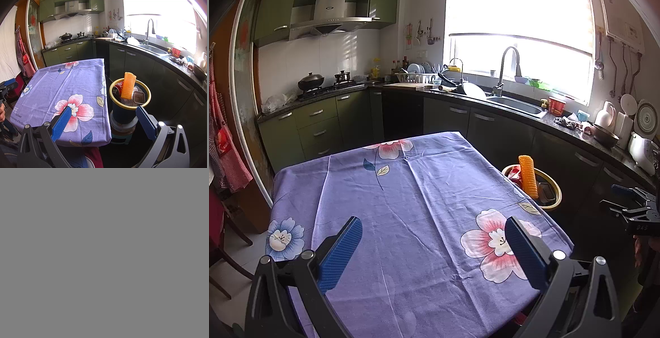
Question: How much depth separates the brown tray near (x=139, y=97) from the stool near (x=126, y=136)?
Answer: 15.3 centimetres

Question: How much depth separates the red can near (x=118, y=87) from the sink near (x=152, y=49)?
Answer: 41.6 centimetres

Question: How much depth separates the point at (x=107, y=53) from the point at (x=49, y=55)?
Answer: 21.7 centimetres

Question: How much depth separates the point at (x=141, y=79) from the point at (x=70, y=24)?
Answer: 89.0 centimetres

